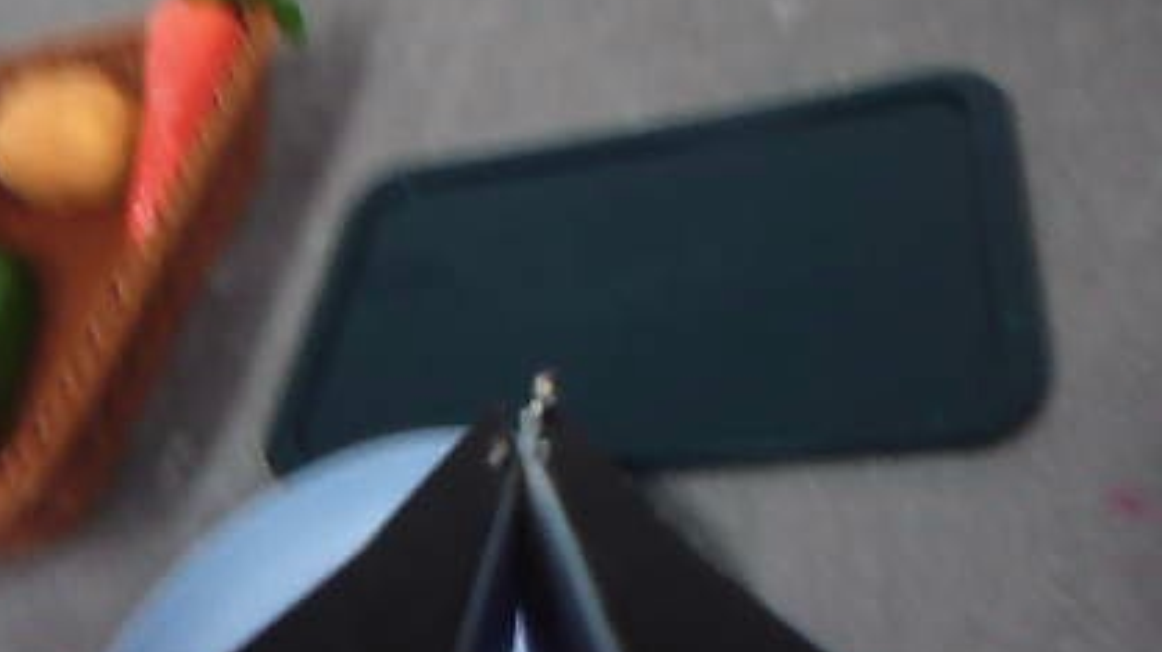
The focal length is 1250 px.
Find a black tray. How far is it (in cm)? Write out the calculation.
Position in the image: (791, 281)
Edge pixels: (315, 320), (1030, 251)
Size in pixels = √((1030 - 315)² + (320 - 251)²) = 718 px
Actual size ≈ 26.4 cm
Depth = focal length · actual size / size in pixels = 1250 · 26.4 / 718 = 46.0 cm
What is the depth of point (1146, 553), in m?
0.326
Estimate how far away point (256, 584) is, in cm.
41.0
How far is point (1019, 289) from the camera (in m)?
0.386
